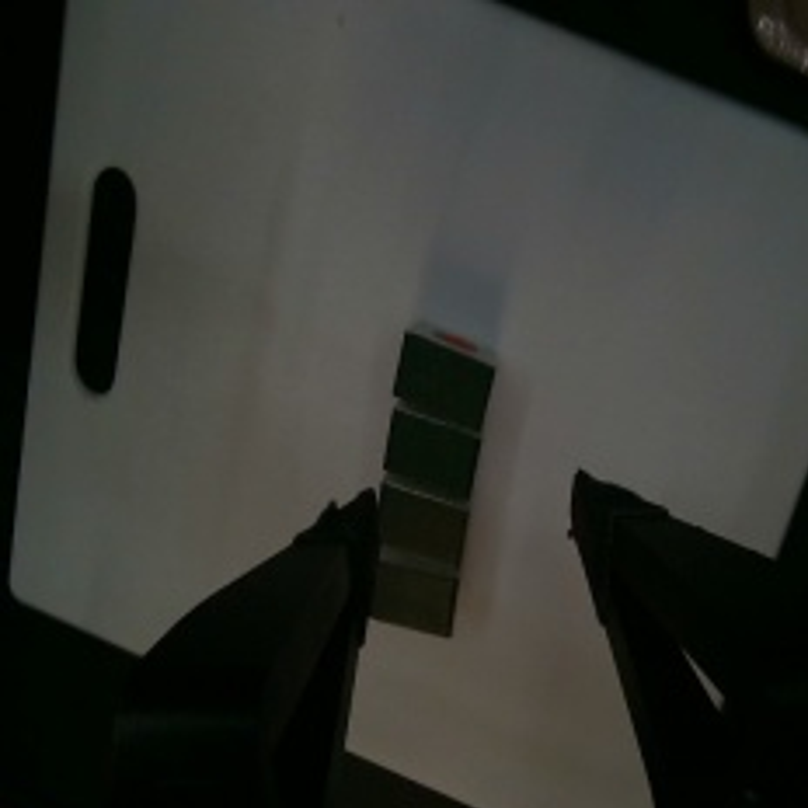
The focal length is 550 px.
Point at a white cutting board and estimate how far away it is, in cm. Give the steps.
Pixel: (670, 283)
Opposite edges: (47, 242), (782, 523)
Size in pixels = √((782 − 47)² + (523 − 242)²) = 787 px
Physical size ≈ 33.1 cm
Distance = focal length × physical size / size in pixels = 550 × 33.1 / 787 = 23.1 cm
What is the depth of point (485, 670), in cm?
25.0
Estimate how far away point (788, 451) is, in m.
0.224
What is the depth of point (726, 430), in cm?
22.5
